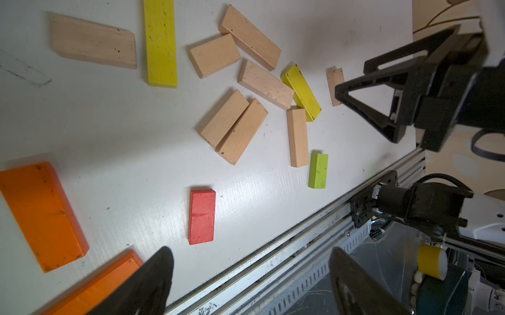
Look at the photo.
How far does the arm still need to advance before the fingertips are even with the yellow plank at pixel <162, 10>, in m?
0.164 m in the pointing direction.
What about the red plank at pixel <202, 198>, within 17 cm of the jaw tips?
yes
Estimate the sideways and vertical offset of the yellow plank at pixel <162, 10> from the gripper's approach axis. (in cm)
Shift 9.2 cm left and 13.3 cm up.
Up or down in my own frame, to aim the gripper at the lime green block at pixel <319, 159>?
Move down.
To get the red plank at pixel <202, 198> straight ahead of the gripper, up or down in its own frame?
You'd move down.
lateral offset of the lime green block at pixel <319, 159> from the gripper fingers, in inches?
4.8 in right.
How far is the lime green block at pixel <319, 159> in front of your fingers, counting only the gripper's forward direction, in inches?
8.4 in forward.
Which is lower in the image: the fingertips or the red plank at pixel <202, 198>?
In the image, the fingertips appear lower than the red plank at pixel <202, 198>.
